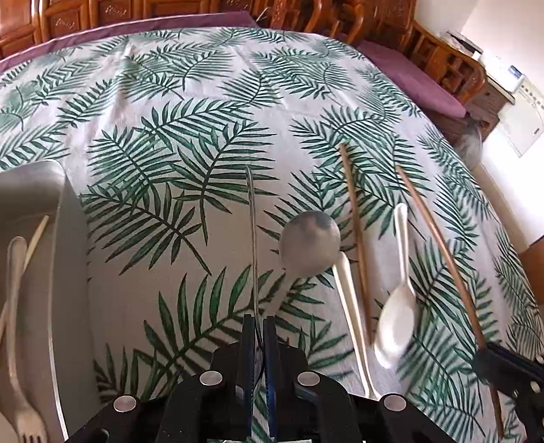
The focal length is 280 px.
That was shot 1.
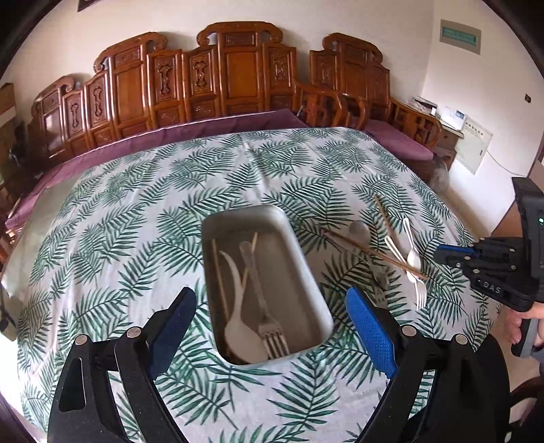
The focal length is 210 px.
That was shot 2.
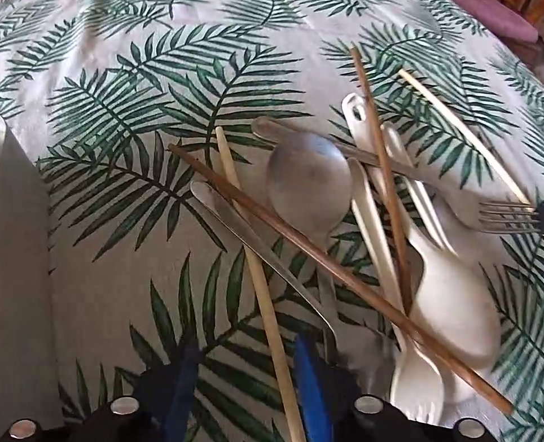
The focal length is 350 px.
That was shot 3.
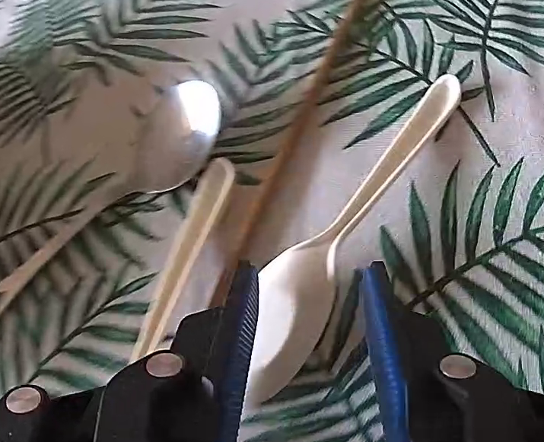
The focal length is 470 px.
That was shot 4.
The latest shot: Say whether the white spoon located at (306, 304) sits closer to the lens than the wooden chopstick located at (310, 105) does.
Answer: Yes
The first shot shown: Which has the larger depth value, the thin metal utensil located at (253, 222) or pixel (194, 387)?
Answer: The thin metal utensil located at (253, 222) is farther.
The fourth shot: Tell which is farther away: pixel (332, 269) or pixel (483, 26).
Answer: Looks like pixel (483, 26).
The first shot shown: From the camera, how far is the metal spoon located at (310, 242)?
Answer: Roughly 19.0 cm from the viewpoint.
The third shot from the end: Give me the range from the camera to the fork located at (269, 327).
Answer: Roughly 24.1 cm from the viewpoint.
